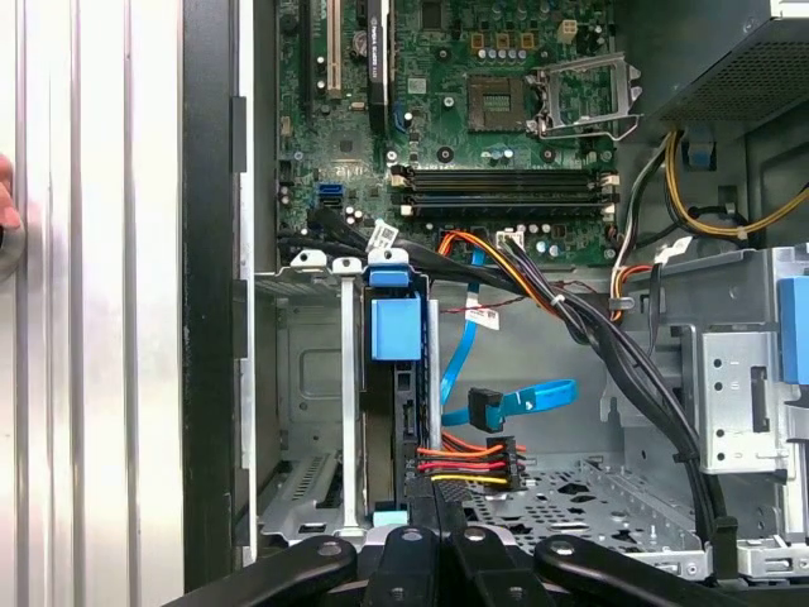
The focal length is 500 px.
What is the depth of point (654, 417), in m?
0.252
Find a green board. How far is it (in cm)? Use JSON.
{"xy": [330, 146], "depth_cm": 35.9}
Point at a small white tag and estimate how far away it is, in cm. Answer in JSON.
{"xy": [383, 237], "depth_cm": 28.6}
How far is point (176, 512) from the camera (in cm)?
36.5
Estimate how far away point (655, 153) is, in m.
0.366
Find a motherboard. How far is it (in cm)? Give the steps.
Pixel: (425, 108)
Edge pixels: (278, 128), (612, 133)
Apparent size = √((612 − 278)² + (133 − 128)²) = 334 px
Actual size ≈ 23.4 cm
Depth = focal length × actual size ÷ apparent size = 500 × 23.4 ÷ 334 = 35.0 cm
